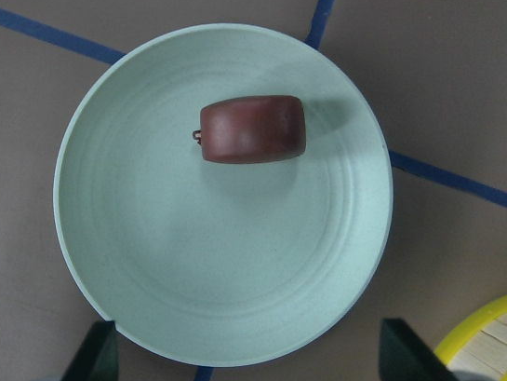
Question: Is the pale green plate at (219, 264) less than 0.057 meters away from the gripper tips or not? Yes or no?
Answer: no

